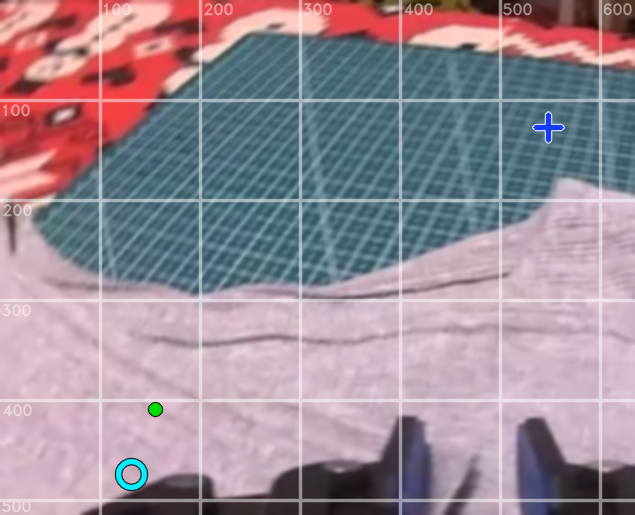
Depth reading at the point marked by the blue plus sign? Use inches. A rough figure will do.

I'd say 12 inches.

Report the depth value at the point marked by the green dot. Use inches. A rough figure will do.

Around 8 inches.

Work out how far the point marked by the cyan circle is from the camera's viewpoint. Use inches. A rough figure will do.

I'd estimate 7 inches.

